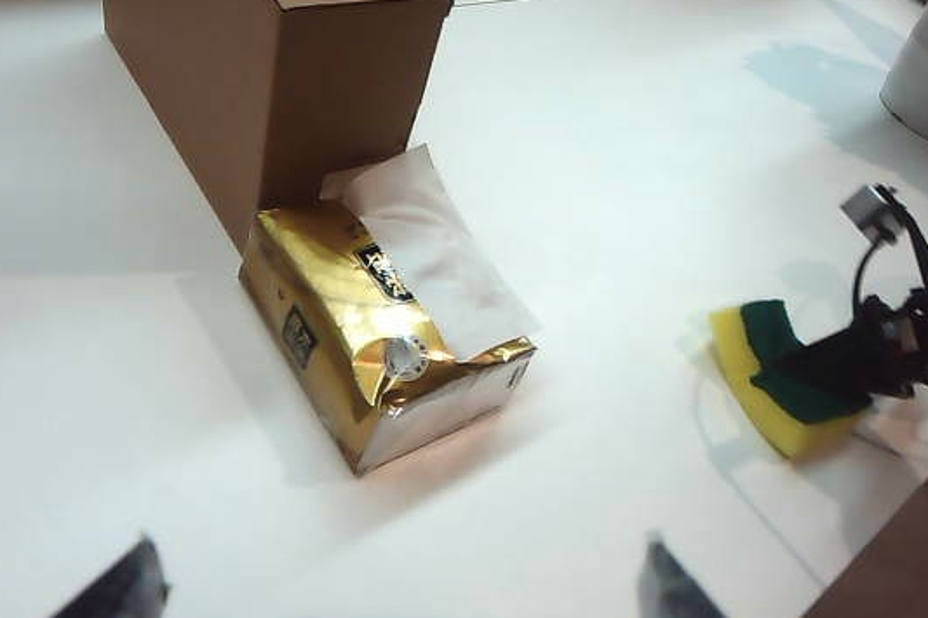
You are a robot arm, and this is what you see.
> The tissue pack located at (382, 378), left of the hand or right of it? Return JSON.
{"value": "left"}
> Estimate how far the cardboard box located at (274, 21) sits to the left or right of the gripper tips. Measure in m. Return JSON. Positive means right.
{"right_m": -0.081}
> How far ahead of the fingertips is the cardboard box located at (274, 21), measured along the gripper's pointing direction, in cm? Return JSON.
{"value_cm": 28.4}
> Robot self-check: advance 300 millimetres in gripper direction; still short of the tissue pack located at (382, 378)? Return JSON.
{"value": false}
